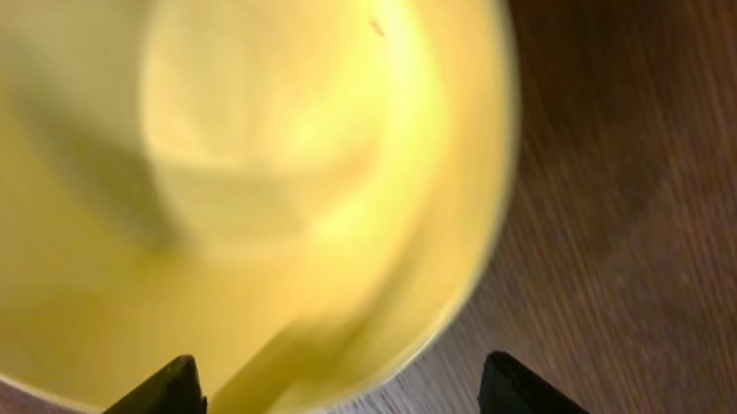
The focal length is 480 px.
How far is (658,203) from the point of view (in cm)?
12.2

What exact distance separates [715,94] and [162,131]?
13.3cm

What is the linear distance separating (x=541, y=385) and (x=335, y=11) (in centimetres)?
8.7

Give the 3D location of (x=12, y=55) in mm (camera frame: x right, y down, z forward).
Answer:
(-84, -36, 108)

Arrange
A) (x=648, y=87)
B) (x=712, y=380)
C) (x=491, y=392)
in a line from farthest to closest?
(x=712, y=380)
(x=648, y=87)
(x=491, y=392)

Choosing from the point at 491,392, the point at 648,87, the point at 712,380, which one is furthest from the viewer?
the point at 712,380

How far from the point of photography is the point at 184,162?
0.123m

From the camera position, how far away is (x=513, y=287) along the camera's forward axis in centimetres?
13.2

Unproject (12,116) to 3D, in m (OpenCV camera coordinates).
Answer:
(-0.085, -0.022, 0.109)

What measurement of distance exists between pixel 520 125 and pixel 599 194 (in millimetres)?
27

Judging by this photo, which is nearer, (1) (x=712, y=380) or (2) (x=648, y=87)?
(2) (x=648, y=87)

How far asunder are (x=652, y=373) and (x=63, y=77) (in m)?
0.178

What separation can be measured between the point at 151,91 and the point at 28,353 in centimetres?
6.5

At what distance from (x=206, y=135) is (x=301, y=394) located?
70 mm

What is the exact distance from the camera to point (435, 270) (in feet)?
0.250

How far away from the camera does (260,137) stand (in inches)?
4.70

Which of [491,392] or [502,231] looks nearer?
[491,392]

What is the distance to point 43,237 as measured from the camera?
0.355 feet

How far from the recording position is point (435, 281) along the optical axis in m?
0.075

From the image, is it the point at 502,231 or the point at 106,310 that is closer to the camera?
the point at 106,310

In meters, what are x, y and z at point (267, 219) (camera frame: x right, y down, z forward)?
(-0.027, 0.003, 0.125)

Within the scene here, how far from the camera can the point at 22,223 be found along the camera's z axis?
4.17 inches

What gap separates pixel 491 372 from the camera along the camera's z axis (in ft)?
0.299
